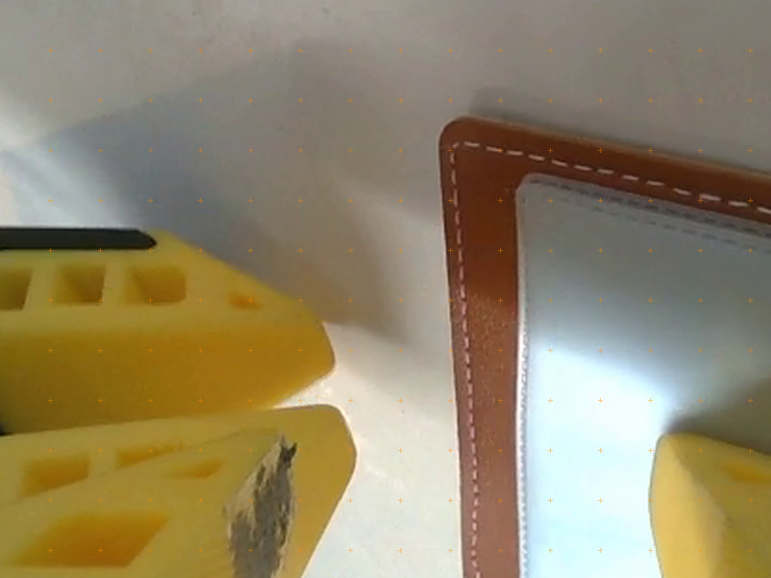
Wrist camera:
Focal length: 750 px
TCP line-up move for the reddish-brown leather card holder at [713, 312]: 2.7 cm to the right; 2.3 cm up
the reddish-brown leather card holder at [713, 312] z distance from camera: 8.3 cm
